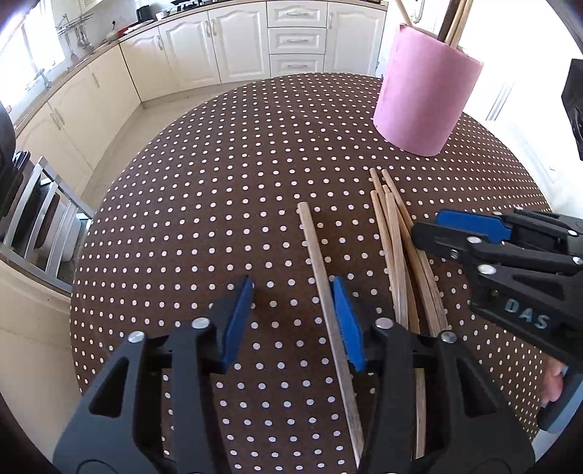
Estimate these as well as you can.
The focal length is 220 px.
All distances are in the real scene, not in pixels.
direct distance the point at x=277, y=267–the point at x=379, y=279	6.0 centimetres
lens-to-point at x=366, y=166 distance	16.7 centimetres
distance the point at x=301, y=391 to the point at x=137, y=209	17.2 centimetres
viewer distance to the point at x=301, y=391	9.4 centimetres
